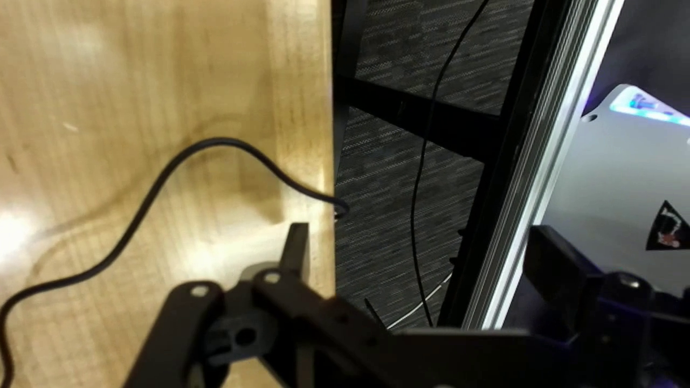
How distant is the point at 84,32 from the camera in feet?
0.413

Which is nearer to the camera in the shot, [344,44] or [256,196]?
[256,196]

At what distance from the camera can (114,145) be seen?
0.140 metres

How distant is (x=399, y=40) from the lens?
120.8 cm

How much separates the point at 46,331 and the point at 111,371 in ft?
0.104

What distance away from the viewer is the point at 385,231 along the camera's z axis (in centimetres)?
147.0

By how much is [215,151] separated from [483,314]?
333 mm

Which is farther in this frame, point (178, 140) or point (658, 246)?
point (658, 246)

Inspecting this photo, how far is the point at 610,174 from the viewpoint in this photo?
0.332m

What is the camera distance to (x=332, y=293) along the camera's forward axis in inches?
7.87

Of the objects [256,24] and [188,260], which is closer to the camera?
[256,24]

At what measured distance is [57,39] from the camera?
124 mm

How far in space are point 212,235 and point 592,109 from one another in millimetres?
359

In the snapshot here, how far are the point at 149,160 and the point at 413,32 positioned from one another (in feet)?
3.944

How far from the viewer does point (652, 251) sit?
11.70 inches

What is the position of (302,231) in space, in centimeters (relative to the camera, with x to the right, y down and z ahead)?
(-1.6, 1.4, 14.3)

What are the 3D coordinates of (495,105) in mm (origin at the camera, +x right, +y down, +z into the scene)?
(523, -310, 1378)
